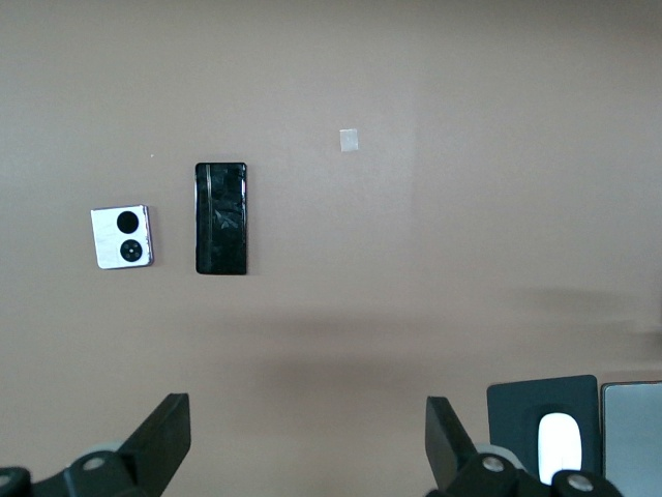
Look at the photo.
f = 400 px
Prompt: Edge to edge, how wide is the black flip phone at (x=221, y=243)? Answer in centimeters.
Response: Roughly 7.2 cm.

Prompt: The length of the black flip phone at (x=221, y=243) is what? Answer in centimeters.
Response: Roughly 15.5 cm.

